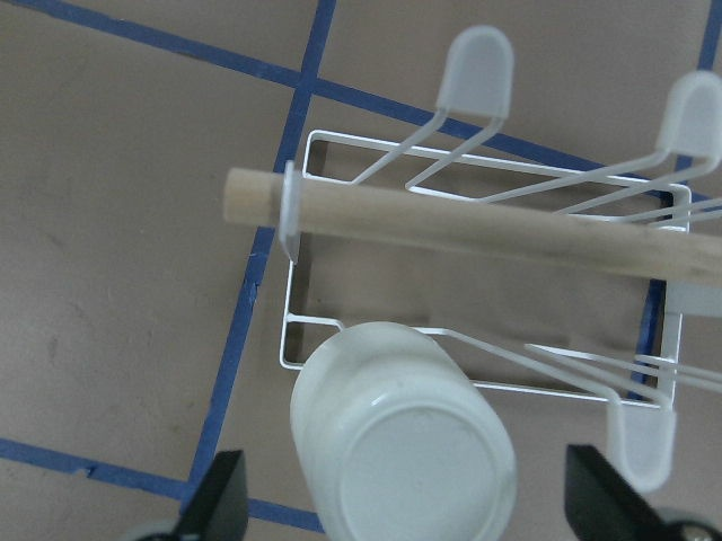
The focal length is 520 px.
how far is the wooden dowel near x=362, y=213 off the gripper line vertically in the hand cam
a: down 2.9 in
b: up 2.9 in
b

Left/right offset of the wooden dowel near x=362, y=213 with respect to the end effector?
Left 0.5 in.

